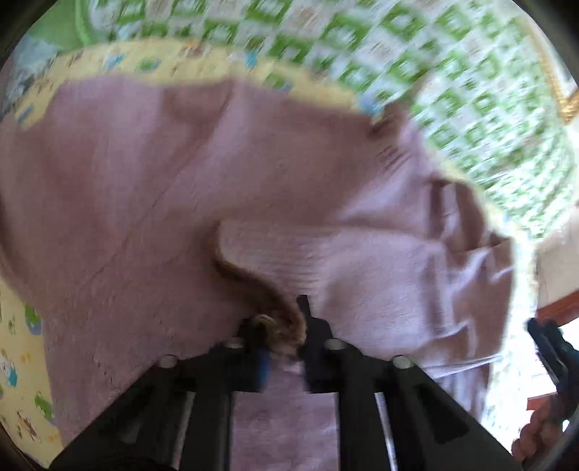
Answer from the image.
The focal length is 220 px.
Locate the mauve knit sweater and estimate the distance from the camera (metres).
(x=152, y=188), 0.119 metres

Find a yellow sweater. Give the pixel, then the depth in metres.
This photo doesn't show any yellow sweater.

